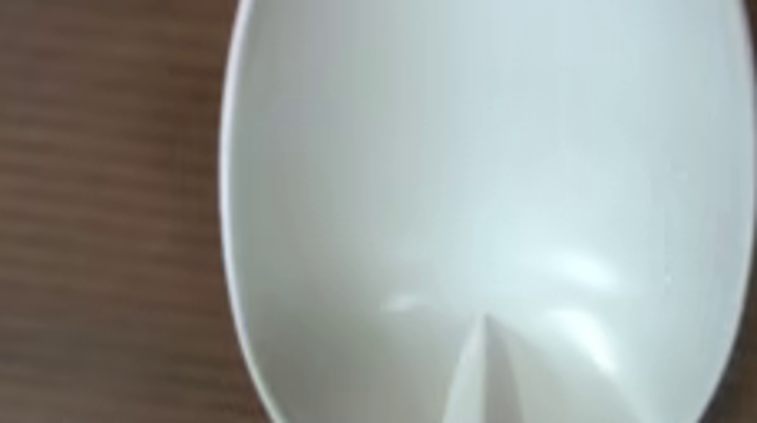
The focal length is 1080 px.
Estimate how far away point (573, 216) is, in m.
0.086
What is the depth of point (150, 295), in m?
0.090
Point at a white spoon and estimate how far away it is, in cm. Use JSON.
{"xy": [490, 104], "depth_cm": 8.4}
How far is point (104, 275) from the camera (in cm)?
8.9
